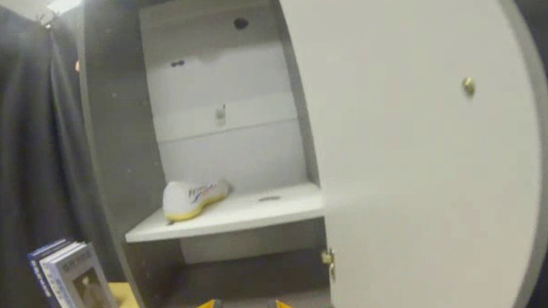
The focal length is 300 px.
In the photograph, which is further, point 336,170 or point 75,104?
point 75,104

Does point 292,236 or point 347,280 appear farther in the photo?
point 292,236

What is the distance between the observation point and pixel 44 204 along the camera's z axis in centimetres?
82.5

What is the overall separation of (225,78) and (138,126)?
0.834ft

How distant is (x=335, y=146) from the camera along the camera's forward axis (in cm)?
37.2

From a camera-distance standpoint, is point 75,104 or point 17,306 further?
point 75,104

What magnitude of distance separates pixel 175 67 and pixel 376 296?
2.334 ft

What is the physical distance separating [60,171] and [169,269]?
72.6cm

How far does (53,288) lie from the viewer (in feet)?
1.699

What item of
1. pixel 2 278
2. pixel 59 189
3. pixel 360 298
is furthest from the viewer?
pixel 59 189

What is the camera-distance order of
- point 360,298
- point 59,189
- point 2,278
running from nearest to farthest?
point 360,298, point 2,278, point 59,189

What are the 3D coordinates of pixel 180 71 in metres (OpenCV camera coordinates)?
(-0.233, -0.248, 0.715)

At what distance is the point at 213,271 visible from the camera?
0.665 m

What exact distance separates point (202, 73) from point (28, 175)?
73.5 centimetres

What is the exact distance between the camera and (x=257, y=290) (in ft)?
1.817

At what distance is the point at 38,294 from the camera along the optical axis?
637 millimetres

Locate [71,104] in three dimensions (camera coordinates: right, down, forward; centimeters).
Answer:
(-78.3, -25.0, 97.3)

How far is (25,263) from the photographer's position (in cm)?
64.6

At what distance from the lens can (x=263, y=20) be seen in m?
0.716

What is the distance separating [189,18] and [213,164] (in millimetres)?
451

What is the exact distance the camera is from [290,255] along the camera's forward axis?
713 mm

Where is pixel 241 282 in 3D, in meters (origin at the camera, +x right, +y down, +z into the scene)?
(-0.067, 0.320, 0.595)

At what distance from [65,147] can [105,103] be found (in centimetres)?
70.2
